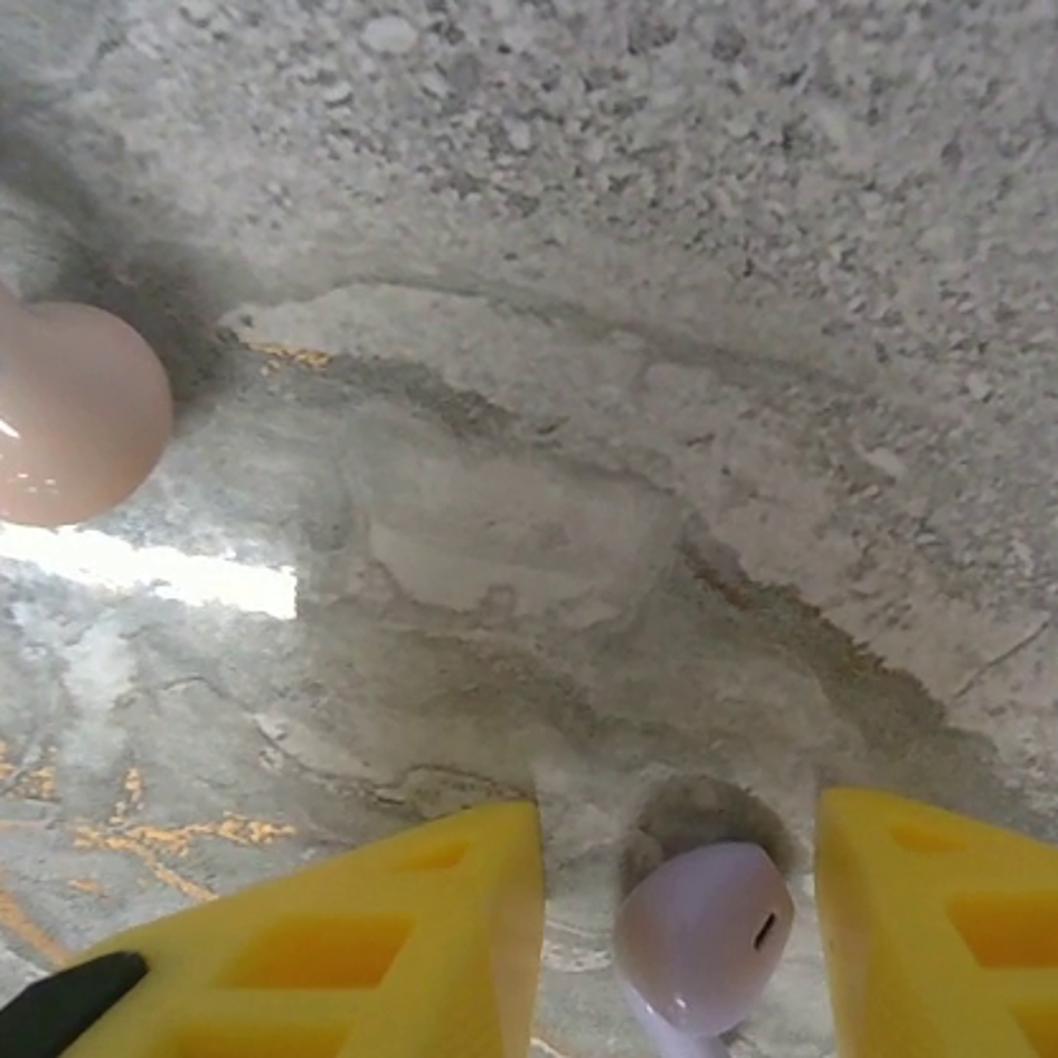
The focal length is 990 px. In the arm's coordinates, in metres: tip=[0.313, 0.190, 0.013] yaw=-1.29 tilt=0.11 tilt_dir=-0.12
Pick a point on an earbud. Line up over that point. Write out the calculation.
Earbud: pixel (701, 932)
Spot straight below the gripper: (679, 840)
Offset right in the picture ≈ 0.002 m
Offset up in the picture ≈ -0.004 m
Picture right, in the arm's axes = (cos(yaw), sin(yaw)) = (cos(-1.29), sin(-1.29)) = (0.277, -0.961)
Picture up, in the arm's axes = (-sin(yaw), cos(yaw)) = (0.961, 0.277)
Move = offset right × picture right + offset up × picture up = 0.002 × (0.277, -0.961) + (-0.004) × (0.961, 0.277) = (-0.003, -0.003) m
Target = tip + move = (0.313, 0.190) + (-0.003, -0.003) = (0.310, 0.187) m
Distance to move = √((-0.003)² + (-0.003)²) = 0.004 m
Already lined up (within 0.02 m)? 0.004 < 0.02, so yes
